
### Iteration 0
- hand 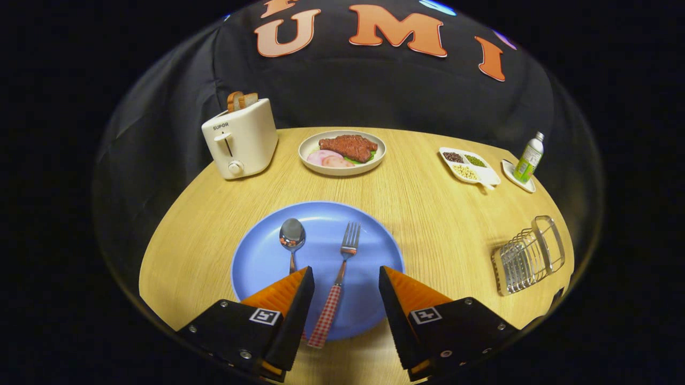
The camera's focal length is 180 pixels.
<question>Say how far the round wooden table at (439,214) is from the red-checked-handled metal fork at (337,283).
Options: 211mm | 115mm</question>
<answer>211mm</answer>

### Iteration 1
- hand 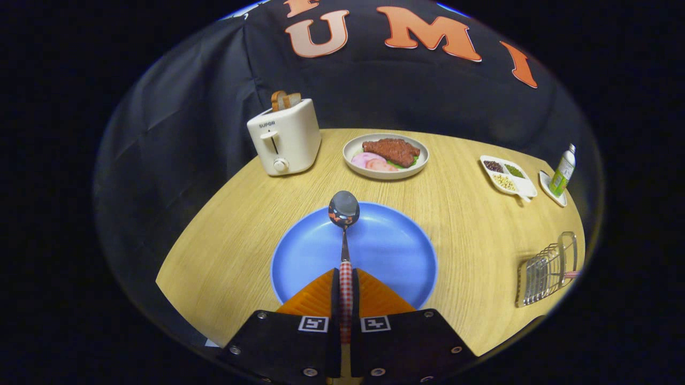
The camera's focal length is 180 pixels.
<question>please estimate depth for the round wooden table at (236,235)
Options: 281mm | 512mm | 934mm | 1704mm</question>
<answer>281mm</answer>
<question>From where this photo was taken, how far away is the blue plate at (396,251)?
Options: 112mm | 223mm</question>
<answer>223mm</answer>
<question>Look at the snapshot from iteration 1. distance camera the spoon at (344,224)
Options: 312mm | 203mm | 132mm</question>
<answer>203mm</answer>
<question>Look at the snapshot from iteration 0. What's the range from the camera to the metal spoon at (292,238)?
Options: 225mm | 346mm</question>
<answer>225mm</answer>
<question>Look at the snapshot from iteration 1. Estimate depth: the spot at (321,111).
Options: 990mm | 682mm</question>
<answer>682mm</answer>
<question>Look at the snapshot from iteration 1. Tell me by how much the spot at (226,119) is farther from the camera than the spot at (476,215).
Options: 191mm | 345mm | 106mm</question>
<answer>345mm</answer>
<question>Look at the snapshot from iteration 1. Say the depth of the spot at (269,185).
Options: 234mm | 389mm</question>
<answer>389mm</answer>
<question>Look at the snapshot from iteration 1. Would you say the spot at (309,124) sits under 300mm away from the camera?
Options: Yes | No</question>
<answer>No</answer>
